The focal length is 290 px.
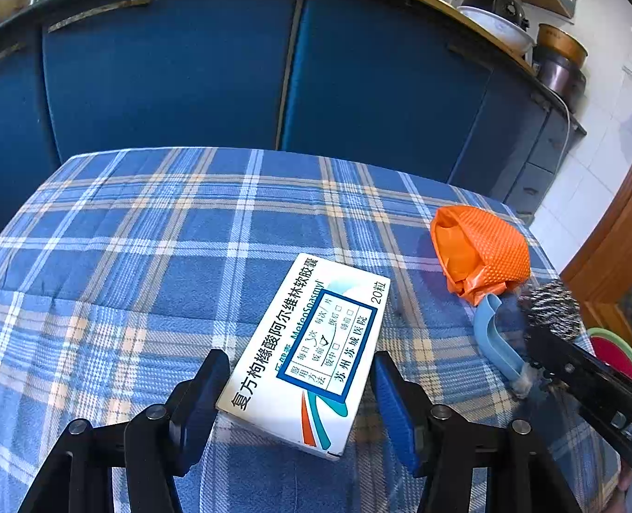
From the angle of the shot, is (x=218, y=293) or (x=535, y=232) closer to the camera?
(x=218, y=293)

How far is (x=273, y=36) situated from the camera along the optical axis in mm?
324

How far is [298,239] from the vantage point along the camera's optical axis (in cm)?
18.8

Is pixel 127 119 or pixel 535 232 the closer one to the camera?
pixel 127 119

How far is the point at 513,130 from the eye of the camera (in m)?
0.625

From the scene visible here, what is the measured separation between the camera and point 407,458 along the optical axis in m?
0.063

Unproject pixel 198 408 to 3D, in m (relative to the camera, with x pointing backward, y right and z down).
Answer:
(-0.075, -0.037, 0.047)

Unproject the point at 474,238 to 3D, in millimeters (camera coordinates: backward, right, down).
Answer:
(-173, 107, -14)

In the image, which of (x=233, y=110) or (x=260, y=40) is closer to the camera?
(x=260, y=40)

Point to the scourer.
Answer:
[550, 305]

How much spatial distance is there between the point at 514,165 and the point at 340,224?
0.886 m

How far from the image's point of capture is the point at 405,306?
0.531 ft

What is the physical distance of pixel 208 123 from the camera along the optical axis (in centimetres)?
39.0

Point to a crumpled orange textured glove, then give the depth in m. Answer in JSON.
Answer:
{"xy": [480, 252], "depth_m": 0.164}

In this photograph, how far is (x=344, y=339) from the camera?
0.114 meters

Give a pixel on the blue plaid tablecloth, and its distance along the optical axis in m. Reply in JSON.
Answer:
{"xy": [132, 261], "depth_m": 0.151}

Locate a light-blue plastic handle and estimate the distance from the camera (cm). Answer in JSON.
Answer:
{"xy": [494, 340], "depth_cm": 14.2}

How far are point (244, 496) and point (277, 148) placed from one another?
1.595 feet

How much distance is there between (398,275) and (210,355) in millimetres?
125

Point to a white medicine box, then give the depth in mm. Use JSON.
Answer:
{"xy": [309, 349], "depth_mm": 110}

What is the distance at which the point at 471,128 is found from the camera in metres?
0.579

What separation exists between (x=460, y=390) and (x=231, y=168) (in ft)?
0.802
